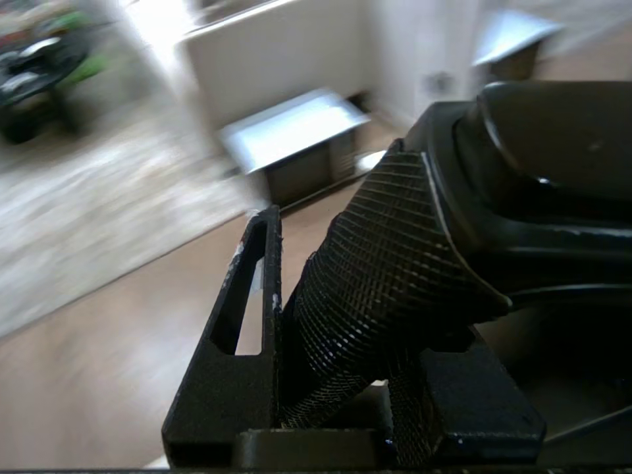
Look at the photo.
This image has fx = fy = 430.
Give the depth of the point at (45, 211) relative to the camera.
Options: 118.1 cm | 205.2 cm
205.2 cm
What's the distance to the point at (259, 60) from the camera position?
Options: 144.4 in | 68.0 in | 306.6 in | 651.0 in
68.0 in
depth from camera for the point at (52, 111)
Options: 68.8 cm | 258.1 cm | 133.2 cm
258.1 cm
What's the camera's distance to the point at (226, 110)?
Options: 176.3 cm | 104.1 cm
176.3 cm
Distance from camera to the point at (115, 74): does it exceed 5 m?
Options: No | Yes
No
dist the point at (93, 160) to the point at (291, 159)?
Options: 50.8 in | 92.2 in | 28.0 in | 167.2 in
50.8 in
